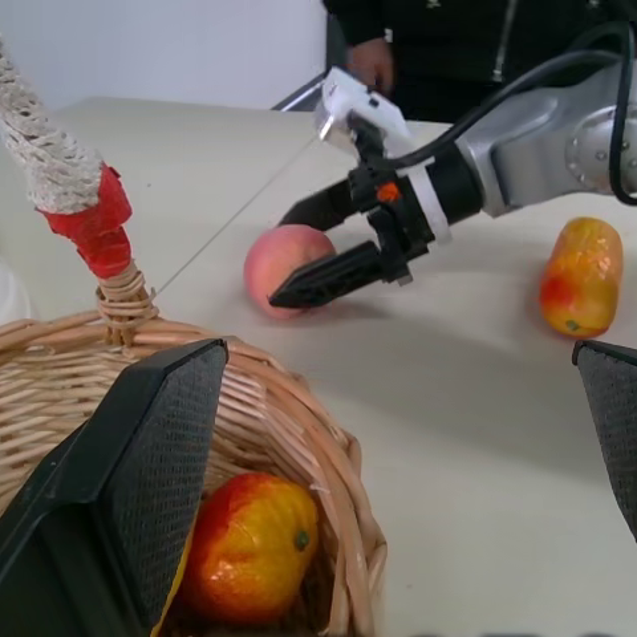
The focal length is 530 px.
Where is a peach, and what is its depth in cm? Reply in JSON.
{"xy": [283, 248], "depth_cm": 32.8}
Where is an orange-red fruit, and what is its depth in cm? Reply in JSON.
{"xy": [581, 279], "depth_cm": 31.6}
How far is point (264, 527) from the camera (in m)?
0.175
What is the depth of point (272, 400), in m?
0.179
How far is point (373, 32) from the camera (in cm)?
82.2
